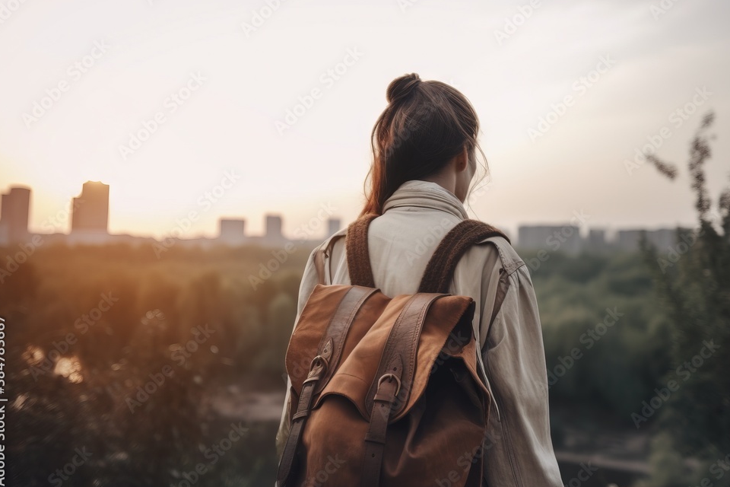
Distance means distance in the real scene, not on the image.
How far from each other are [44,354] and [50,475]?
0.53m

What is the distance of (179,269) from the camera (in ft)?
10.6

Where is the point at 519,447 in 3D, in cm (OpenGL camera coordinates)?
(26, -34, -91)

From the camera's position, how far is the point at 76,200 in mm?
2493

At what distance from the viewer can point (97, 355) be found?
270cm

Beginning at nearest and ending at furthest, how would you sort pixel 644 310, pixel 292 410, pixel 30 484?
pixel 292 410 → pixel 30 484 → pixel 644 310

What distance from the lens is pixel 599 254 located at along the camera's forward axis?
445 centimetres

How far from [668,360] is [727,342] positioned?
173cm

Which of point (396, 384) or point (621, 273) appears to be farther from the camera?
point (621, 273)

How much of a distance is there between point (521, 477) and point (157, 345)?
2408 millimetres

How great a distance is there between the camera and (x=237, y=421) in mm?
3264

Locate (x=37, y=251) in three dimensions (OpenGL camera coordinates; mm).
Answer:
(-1610, -39, -2659)

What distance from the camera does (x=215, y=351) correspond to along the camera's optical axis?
10.4 ft

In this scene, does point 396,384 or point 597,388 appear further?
point 597,388

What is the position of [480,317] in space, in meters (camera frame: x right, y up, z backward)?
(0.21, -0.13, -0.99)

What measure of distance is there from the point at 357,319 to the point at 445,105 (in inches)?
18.2

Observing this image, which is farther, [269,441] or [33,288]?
[269,441]

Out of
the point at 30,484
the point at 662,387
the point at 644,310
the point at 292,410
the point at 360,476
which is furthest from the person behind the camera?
the point at 644,310

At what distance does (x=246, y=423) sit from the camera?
10.9 ft

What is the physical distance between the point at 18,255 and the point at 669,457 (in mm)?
3958

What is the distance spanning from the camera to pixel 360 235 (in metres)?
1.10

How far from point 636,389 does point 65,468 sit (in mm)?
3780

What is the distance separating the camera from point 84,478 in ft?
7.92
